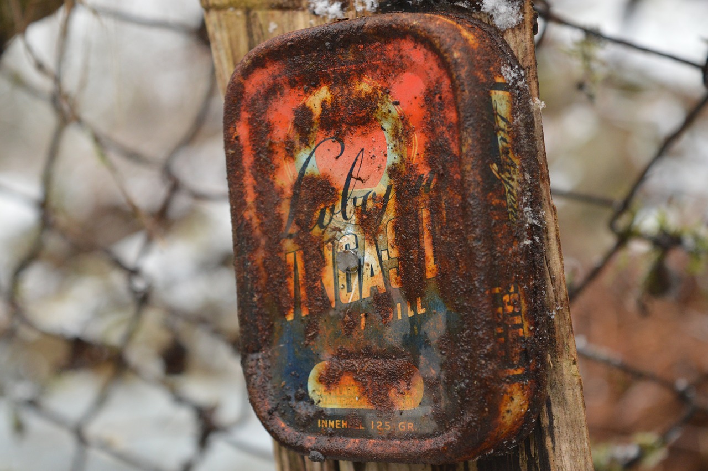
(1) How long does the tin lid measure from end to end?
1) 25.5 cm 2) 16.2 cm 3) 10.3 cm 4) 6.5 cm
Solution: 3) 10.3 cm
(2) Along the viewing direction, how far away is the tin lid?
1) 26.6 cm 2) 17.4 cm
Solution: 2) 17.4 cm
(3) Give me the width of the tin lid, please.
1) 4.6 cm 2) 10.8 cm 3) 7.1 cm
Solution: 3) 7.1 cm
